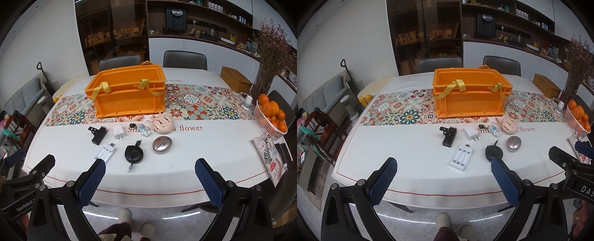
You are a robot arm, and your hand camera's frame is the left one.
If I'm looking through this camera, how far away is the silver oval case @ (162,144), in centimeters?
around 32.8 cm
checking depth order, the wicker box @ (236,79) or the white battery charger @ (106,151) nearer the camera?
the white battery charger
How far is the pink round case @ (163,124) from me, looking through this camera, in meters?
around 0.372 m
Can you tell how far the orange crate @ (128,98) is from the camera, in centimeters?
around 40.5 cm
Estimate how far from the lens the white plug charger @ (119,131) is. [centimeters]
around 37.6 cm
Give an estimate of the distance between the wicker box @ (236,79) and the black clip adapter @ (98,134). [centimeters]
around 81.5 cm
